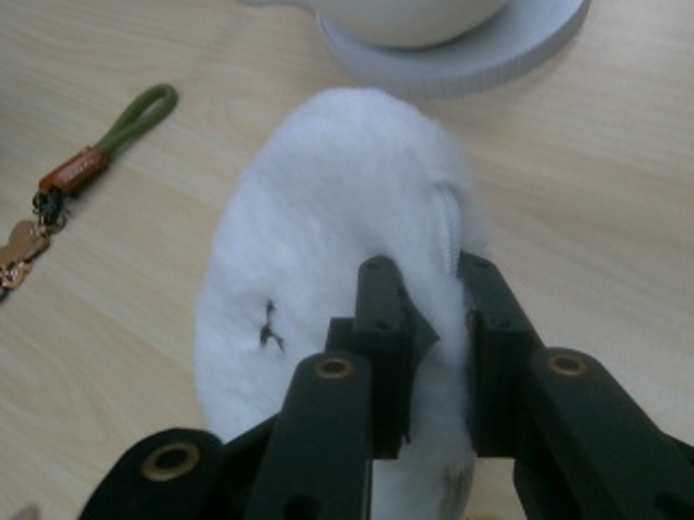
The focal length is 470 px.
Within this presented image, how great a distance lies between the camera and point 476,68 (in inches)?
9.71

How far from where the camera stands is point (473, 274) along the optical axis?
0.095m

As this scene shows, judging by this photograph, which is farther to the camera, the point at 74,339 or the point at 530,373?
the point at 74,339

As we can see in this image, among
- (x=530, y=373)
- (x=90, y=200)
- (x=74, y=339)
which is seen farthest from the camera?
(x=90, y=200)

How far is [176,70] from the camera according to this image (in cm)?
34.2

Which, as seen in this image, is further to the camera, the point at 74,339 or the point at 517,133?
the point at 74,339

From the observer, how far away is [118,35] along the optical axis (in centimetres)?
38.3

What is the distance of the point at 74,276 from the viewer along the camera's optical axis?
0.937ft

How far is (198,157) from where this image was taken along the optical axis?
29.8 centimetres

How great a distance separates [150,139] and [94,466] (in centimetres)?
19.8

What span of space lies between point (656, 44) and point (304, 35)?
21.1 cm

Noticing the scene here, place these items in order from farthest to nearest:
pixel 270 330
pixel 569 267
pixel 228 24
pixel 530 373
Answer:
pixel 228 24, pixel 569 267, pixel 270 330, pixel 530 373

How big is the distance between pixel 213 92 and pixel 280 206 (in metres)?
0.234

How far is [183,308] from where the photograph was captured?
253mm

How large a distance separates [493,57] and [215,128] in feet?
0.568

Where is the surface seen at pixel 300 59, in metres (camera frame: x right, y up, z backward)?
(-0.030, 0.131, -0.309)

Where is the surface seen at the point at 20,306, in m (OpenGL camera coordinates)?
(-0.190, -0.027, -0.288)

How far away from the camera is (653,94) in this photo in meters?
0.224

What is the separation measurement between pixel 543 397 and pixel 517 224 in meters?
0.167

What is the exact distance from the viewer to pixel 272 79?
0.309m

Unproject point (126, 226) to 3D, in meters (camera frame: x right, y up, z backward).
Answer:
(-0.131, 0.020, -0.291)

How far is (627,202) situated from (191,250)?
0.732 feet

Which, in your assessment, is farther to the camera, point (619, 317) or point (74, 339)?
point (74, 339)
